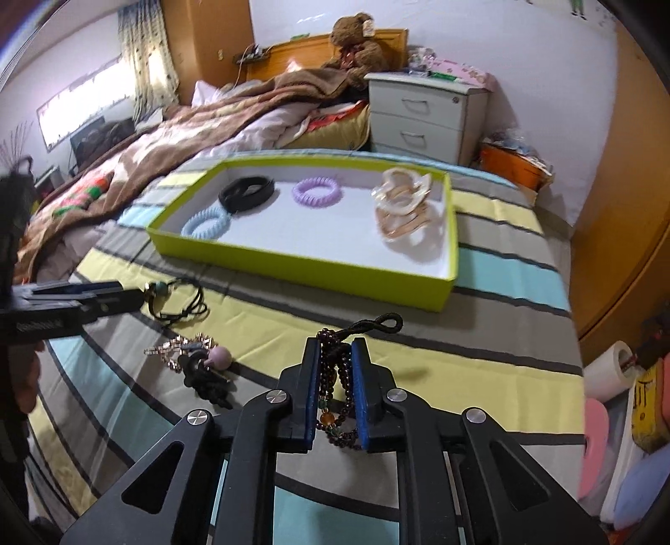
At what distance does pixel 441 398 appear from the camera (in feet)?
0.411

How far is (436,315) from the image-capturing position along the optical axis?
0.162 metres

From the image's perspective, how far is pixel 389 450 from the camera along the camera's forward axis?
65mm

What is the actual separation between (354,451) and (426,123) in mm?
970

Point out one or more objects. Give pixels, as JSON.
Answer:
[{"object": "dark bead bracelet", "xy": [333, 377]}]

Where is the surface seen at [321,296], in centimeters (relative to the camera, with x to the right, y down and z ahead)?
(-0.8, 1.0, 17.9)

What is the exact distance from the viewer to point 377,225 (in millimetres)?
223

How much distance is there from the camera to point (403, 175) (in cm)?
22.2

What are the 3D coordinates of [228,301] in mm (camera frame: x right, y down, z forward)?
(-79, 15, 183)

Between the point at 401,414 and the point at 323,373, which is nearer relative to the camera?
the point at 401,414

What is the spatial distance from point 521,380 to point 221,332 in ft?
0.667

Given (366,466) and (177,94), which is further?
(177,94)

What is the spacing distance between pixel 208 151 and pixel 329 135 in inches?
17.98

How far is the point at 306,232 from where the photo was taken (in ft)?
0.732

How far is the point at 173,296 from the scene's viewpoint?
189mm

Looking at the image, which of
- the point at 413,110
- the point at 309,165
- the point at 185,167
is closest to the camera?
the point at 309,165

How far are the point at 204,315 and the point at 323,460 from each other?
5.13 inches

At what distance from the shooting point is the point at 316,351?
0.355 ft
